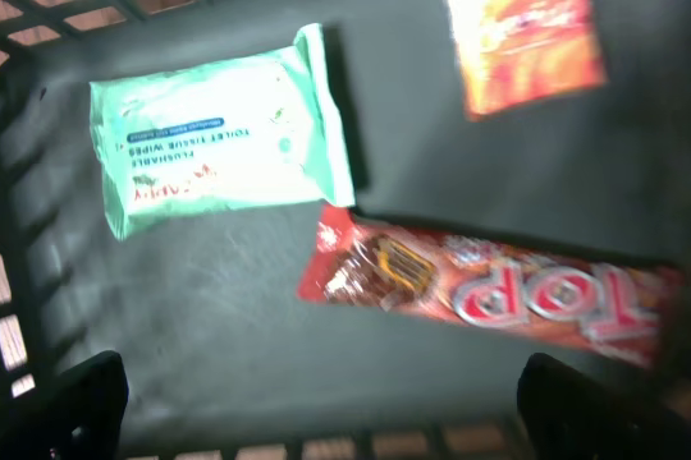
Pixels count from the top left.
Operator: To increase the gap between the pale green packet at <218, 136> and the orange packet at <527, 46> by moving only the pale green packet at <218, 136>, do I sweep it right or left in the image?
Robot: Left.
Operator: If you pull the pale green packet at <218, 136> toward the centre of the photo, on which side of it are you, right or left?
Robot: Right.
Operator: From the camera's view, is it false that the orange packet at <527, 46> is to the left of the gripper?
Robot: Yes.
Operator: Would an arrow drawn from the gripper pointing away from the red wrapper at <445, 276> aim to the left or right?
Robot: Left.
